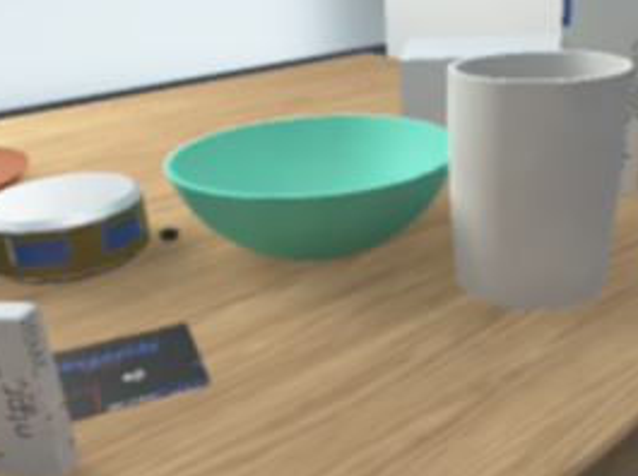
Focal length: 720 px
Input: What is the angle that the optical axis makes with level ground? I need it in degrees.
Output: 22°
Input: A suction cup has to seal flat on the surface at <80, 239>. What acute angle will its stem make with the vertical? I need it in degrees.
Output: 90°
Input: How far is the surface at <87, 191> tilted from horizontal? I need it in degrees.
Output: 0°
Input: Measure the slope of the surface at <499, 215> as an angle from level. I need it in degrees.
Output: 88°
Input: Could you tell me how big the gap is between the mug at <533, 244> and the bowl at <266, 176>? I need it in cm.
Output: 0.7 cm
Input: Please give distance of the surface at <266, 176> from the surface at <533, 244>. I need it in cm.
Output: 20.0 cm
